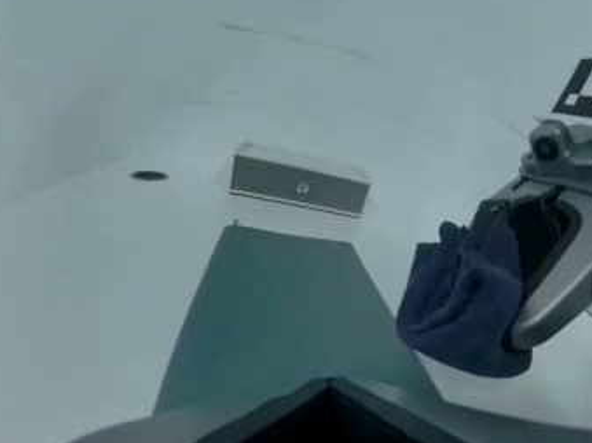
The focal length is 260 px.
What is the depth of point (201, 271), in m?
0.22
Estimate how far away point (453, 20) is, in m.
0.48
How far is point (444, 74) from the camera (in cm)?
54.0
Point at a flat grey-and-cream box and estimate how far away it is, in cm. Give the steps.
Location: (297, 182)
Edge pixels: (233, 166), (366, 192)
Size in the image = √((366 - 233)² + (192 - 166)²) = 136 px
Physical size ≈ 23.8 cm
Distance from the camera = focal length × physical size / size in the image = 260 × 23.8 / 136 = 45.5 cm
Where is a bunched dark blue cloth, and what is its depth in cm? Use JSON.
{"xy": [465, 307], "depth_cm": 10.9}
